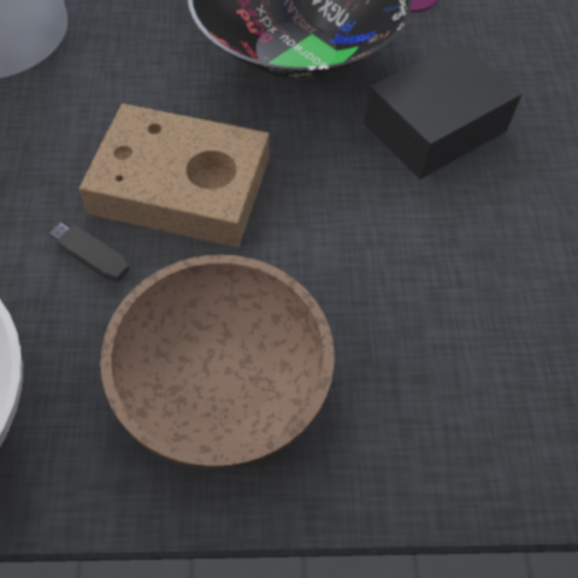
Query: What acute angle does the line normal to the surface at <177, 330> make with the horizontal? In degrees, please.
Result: ~66°
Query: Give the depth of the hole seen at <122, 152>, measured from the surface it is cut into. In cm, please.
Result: ~0.4 cm
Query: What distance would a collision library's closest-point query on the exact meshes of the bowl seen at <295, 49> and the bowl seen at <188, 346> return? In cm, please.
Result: ~9.8 cm
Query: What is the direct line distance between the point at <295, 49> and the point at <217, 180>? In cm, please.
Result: ~10.2 cm
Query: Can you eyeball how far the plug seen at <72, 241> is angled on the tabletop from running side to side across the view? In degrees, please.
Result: ~35°
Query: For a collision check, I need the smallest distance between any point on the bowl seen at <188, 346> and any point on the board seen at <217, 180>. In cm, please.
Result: ~2.0 cm
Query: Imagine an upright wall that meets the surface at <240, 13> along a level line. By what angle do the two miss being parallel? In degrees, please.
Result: ~45°
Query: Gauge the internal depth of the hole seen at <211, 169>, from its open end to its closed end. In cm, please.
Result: ~1.2 cm
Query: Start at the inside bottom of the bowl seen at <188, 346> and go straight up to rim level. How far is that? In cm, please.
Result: ~2.2 cm
